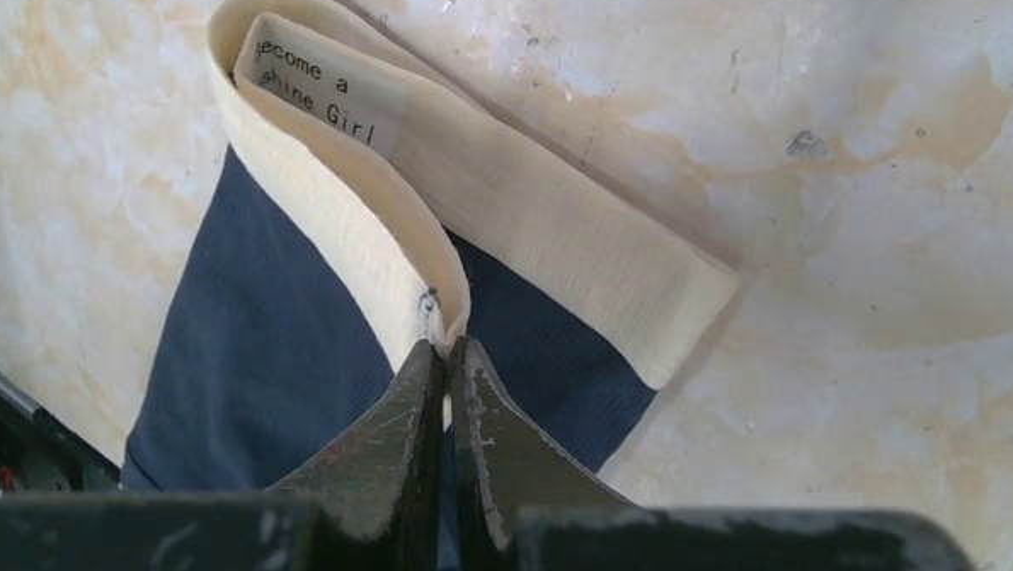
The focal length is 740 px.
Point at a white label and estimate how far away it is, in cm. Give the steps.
Pixel: (307, 72)
Opposite edges: (248, 41), (402, 122)
Size in the image = √((402 - 248)² + (122 - 41)²) = 174 px
True size ≈ 4.5 cm
Distance from the camera = focal length × true size / size in the image = 740 × 4.5 / 174 = 19.1 cm
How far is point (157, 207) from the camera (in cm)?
29.1
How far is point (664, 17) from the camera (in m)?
0.162
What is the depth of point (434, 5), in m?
0.192
